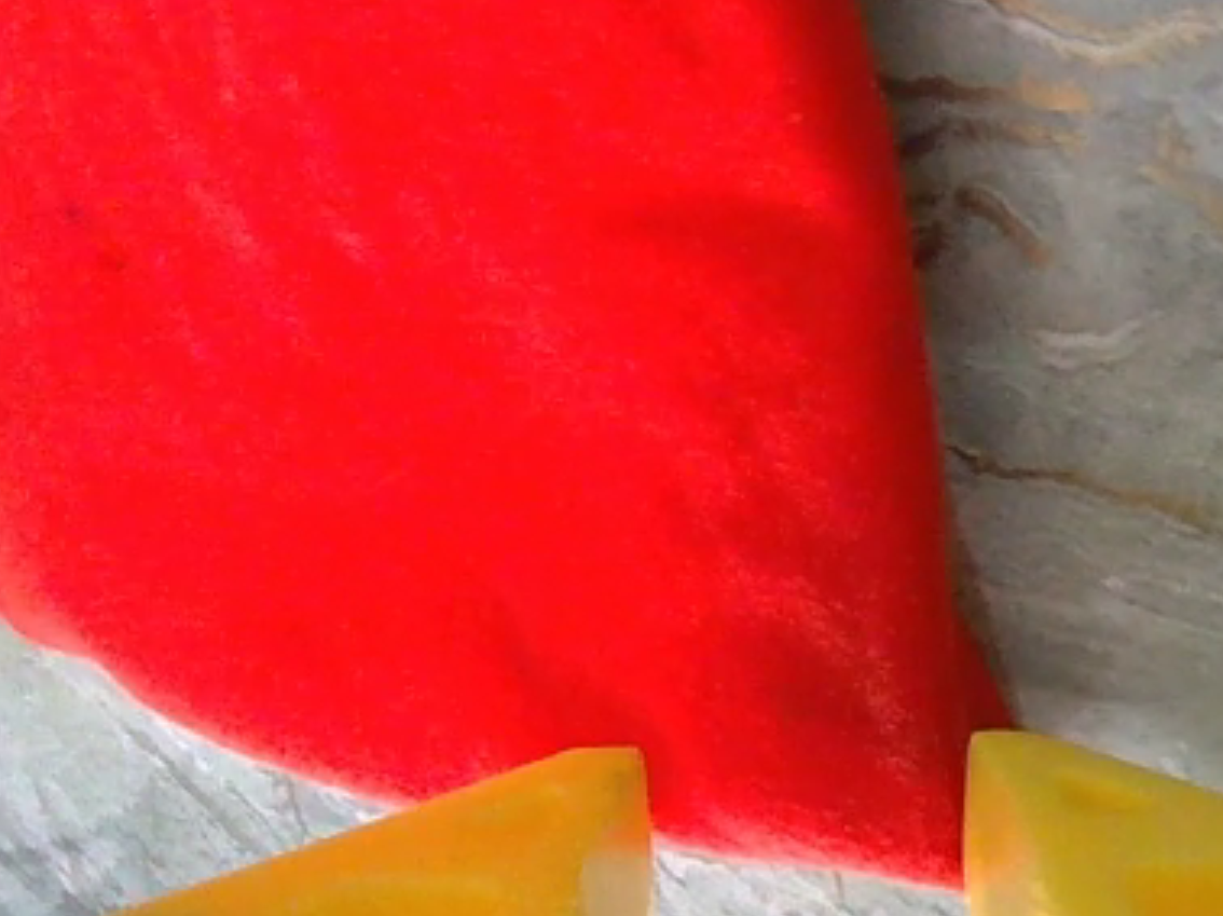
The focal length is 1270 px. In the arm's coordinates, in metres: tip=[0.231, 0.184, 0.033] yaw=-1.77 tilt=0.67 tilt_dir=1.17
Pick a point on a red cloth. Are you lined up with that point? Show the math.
Red cloth: at (331, 224)
Spot straight below the gripper: (916, 703)
Gap right in the image: about -0.067 m
Gap up in the image: about 0.033 m
Image right, in the arm's axes = (cos(yaw), sin(yaw)) = (cos(-1.77), sin(-1.77)) = (-0.198, -0.980)
Image up, in the arm's axes = (-sin(yaw), cos(yaw)) = (0.980, -0.198)
Move = gap right * image right + gap up * image up = -0.067 * (-0.198, -0.980) + 0.033 * (0.980, -0.198) = (0.046, 0.059) m
New position = tip + move = (0.231, 0.184) + (0.046, 0.059) = (0.277, 0.243) m
Length of the move = sqrt(0.046^2 + 0.059^2) = 0.075 m
Lined up (within 0.02 m)? 0.075 >= 0.02, so no
